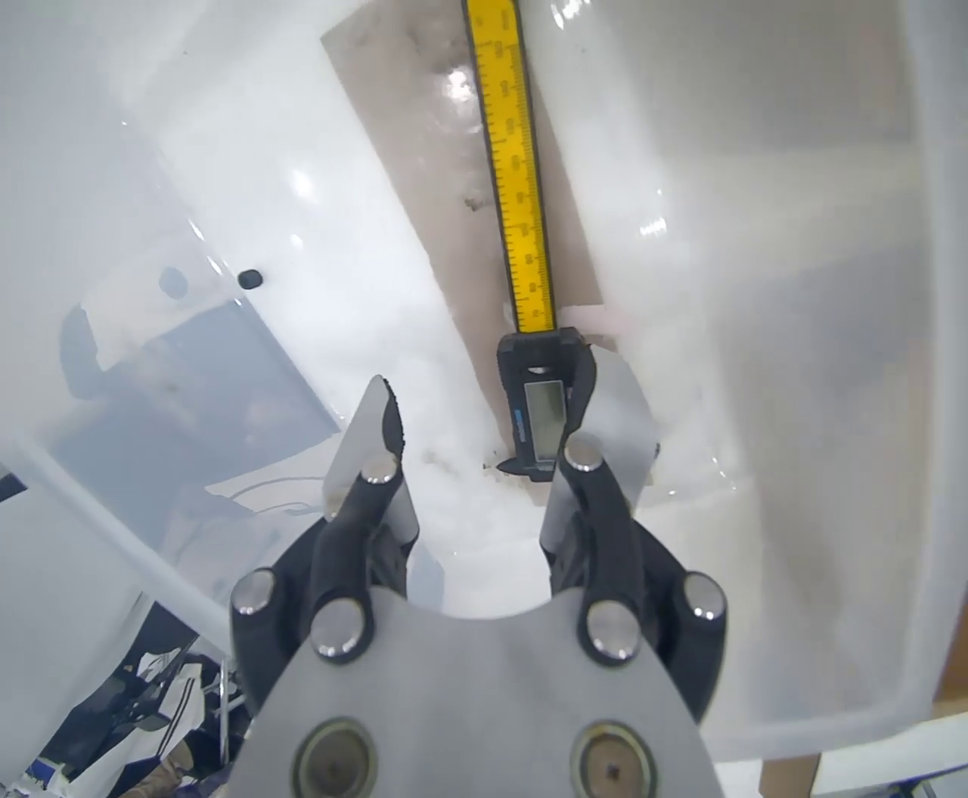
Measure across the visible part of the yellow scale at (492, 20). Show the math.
Actual size ≈ 1.3 cm
Edge pixels: (493, 167), (536, 160)
Size in the image = √((536 − 493)² + (167 − 160)²) = 44 px
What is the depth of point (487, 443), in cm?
17.9
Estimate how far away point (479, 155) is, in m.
0.119
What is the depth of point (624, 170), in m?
0.115
